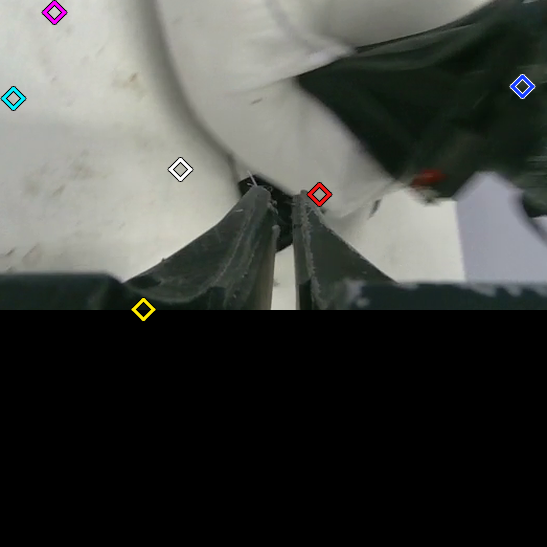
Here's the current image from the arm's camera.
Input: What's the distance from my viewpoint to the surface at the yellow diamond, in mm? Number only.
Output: 43
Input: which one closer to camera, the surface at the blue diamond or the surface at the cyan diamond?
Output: surface at the blue diamond
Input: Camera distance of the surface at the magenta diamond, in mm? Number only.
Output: 236
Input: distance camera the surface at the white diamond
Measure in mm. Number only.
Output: 285
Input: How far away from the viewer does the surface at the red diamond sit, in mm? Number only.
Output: 266
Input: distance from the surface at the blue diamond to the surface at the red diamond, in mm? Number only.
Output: 128
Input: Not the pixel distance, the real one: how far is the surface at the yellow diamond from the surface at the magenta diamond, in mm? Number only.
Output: 234
